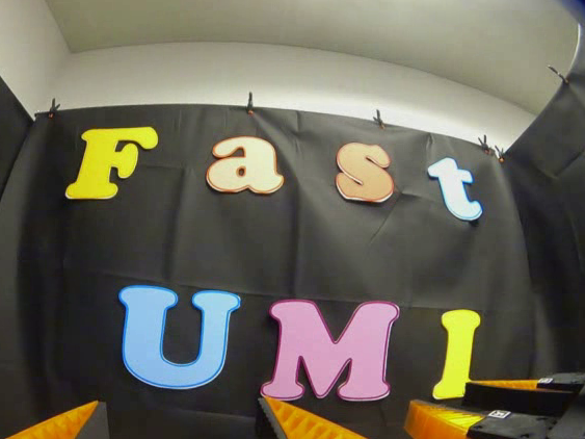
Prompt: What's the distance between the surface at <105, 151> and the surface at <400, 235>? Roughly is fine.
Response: Best guess: 100cm.

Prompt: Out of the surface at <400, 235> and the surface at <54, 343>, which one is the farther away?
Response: The surface at <400, 235> is further.

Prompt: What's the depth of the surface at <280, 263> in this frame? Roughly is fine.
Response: It's about 93cm away.

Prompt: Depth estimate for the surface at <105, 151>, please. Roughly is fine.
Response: The surface at <105, 151> sits about 97cm away.

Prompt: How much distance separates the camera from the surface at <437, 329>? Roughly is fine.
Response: 89cm.

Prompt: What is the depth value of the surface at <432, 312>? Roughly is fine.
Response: Roughly 91cm from the viewpoint.

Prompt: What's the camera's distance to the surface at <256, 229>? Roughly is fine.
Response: Maybe 96cm.

